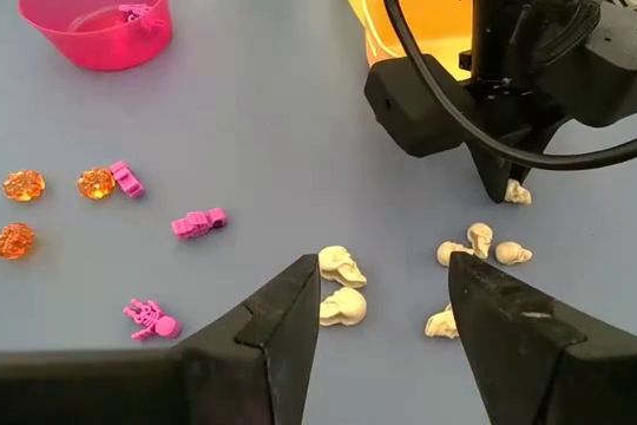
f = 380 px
If a tool sits on the left side of the orange trinket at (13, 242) in the camera's view and pushes it sideways, will the orange trinket move away from the gripper?
no

Hooking the orange trinket and towing it leftward across the picture would take it which way, toward the centre or away from the centre?
away from the centre

